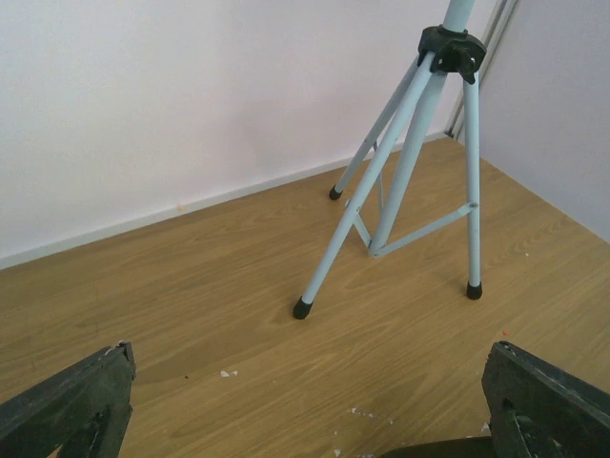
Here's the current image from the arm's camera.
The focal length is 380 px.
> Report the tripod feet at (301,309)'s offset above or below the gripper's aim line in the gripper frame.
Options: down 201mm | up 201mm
down 201mm
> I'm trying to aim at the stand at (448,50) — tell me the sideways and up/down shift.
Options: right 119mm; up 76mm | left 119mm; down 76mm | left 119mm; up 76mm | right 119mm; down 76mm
right 119mm; up 76mm
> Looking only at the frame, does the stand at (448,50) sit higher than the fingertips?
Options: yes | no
yes
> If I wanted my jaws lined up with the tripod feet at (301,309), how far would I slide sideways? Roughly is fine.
Left 3mm.
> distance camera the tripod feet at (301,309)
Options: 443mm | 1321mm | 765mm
443mm
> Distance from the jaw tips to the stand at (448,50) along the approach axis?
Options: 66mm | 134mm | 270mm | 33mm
270mm
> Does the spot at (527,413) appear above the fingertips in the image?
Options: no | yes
no
